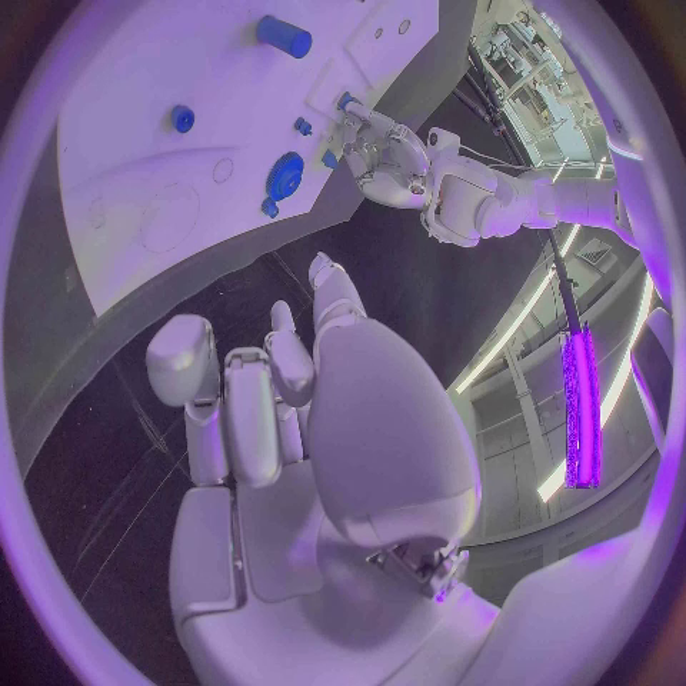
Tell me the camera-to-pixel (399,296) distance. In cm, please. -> 104.5 centimeters
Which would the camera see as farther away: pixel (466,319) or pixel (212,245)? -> pixel (466,319)
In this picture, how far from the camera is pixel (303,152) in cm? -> 21.8 centimeters
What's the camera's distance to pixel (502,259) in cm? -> 86.7 centimeters
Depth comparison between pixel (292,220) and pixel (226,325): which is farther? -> pixel (226,325)
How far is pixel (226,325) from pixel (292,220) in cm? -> 52.4 centimeters
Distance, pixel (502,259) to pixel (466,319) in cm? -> 38.9 centimeters
